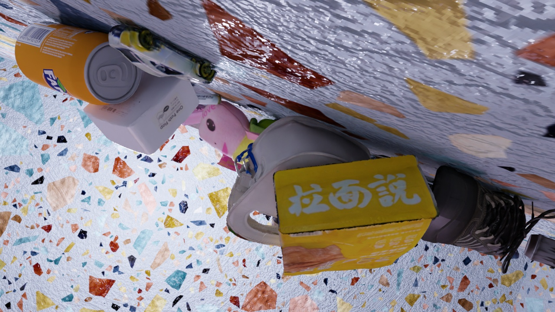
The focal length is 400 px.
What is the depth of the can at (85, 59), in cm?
46.1
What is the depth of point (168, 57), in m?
0.368
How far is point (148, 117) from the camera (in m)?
0.463
